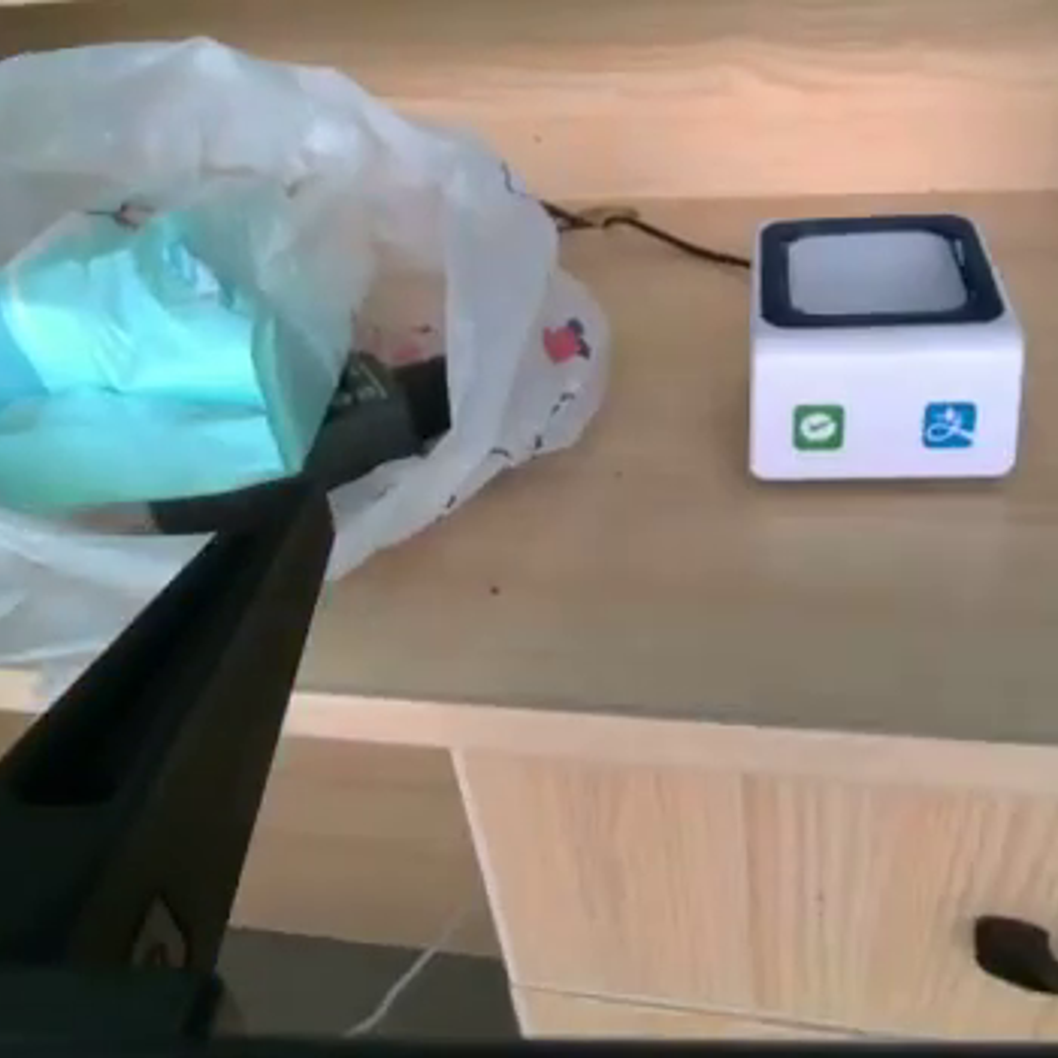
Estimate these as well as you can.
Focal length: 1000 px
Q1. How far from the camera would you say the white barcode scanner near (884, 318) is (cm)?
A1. approximately 35 centimetres

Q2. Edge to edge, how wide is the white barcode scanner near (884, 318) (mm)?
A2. approximately 91 millimetres

